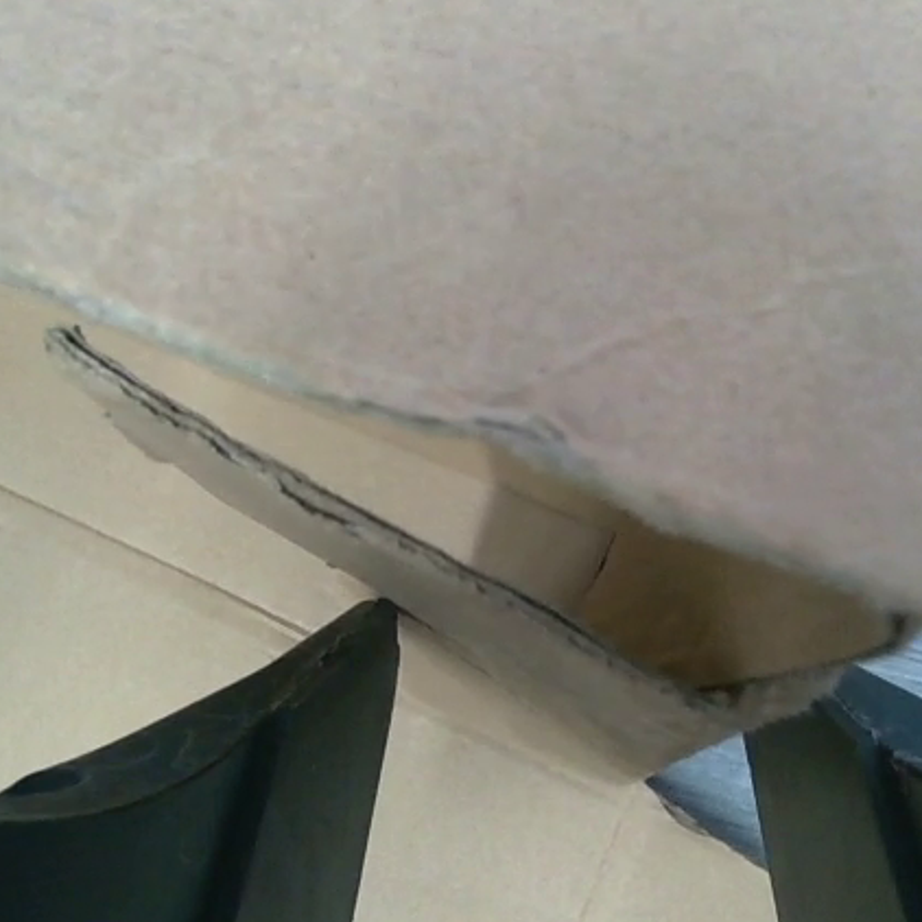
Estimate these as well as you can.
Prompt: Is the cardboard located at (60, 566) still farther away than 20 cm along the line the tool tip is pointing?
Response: no

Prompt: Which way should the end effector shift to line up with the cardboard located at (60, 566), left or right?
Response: left

